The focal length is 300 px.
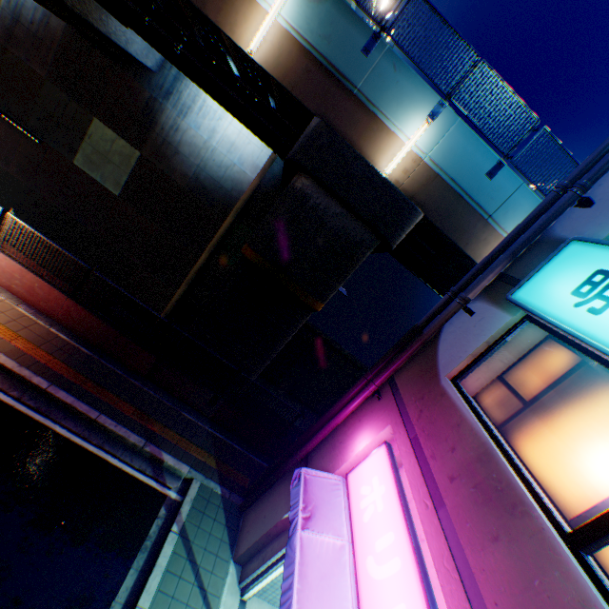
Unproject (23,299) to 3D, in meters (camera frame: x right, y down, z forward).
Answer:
(-8.23, -0.15, 8.91)

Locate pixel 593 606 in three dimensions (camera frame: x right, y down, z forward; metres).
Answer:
(2.27, 2.38, 2.40)

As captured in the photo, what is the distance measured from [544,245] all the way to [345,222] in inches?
201

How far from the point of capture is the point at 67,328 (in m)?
9.16

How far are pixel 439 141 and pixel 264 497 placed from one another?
1122 cm

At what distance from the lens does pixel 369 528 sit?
15.5 feet

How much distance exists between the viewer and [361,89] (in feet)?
28.6

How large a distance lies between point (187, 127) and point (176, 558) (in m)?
19.2

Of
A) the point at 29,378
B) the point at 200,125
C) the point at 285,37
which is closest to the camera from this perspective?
the point at 29,378

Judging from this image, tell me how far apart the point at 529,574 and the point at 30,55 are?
2687cm

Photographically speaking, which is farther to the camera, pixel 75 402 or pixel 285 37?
pixel 285 37

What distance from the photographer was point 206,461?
888cm

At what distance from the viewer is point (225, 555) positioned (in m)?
7.32

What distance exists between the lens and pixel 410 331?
6543 millimetres

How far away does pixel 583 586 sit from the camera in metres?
2.50

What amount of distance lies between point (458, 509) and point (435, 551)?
550mm

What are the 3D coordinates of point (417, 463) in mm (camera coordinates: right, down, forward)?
(1727, 2441, 4664)

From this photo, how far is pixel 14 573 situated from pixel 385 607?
20.2 feet

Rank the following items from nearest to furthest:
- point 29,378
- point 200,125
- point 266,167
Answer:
point 29,378 → point 200,125 → point 266,167

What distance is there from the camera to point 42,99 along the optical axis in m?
17.1

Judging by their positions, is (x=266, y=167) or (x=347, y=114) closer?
(x=347, y=114)

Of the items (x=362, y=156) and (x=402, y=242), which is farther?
(x=402, y=242)

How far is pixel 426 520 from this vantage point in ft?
13.0
